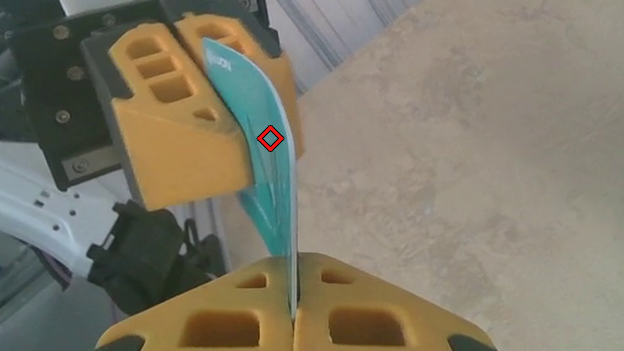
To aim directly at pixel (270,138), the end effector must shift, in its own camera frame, up.
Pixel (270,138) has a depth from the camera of 4 inches.
